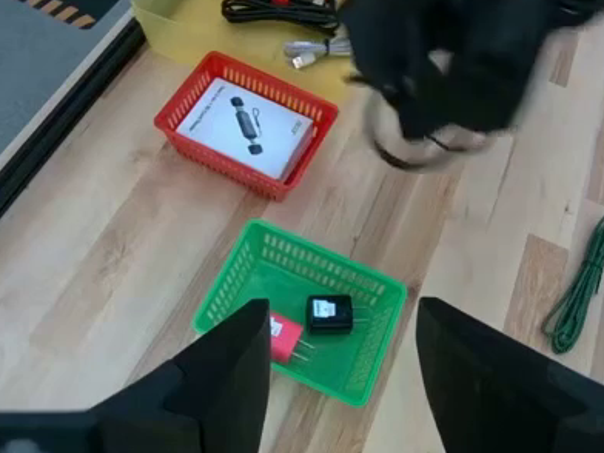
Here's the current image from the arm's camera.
A straight line from the white printed card located at (x=251, y=122) to the red basket located at (x=211, y=79) would be 7.1 cm long.
The white printed card located at (x=251, y=122) appears at a camera distance of 51.6 cm.
Between the point at (x=473, y=432) and the red basket located at (x=211, y=79), the one closer to the camera is the point at (x=473, y=432).
Looking at the point at (x=439, y=327) and the point at (x=22, y=80), what sits nearer the lens is the point at (x=439, y=327).
The point at (x=22, y=80) and the point at (x=421, y=222) sit about 146.4 cm from each other.
